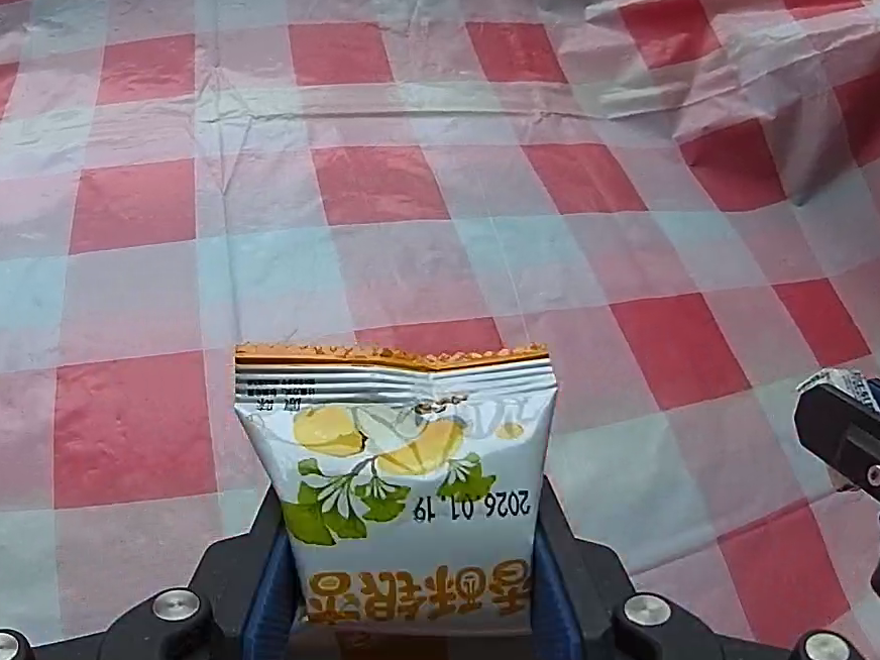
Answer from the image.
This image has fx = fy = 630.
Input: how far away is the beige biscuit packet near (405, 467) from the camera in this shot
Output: About 102 millimetres.
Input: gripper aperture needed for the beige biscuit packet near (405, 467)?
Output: Looks like 43 millimetres.
